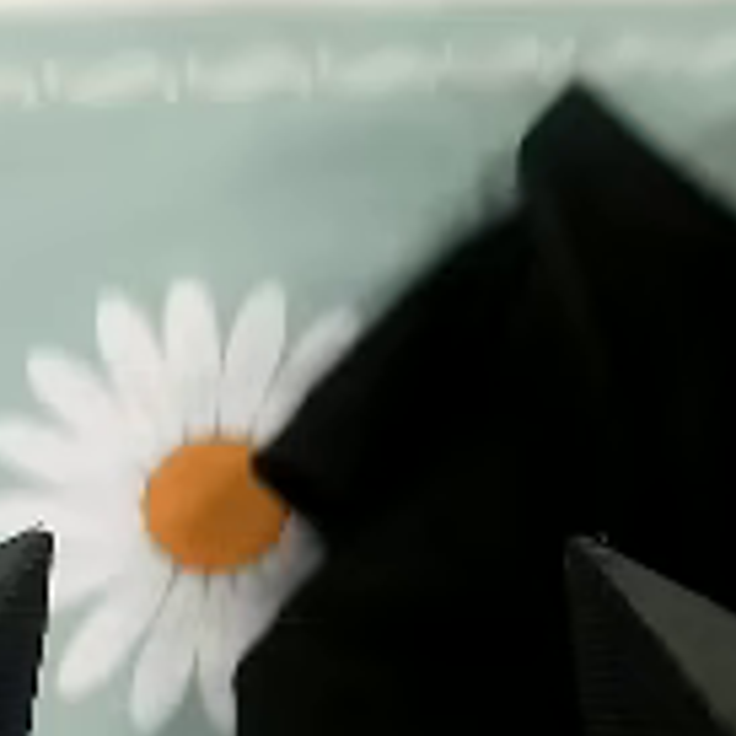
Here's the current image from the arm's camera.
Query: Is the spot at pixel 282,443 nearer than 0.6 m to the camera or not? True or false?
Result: True
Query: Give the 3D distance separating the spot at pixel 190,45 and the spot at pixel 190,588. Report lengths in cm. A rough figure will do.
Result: 14 cm
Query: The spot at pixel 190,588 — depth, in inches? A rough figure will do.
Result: 13 in
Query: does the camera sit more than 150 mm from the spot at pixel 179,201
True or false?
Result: True
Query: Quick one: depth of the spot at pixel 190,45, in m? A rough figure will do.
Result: 0.32 m
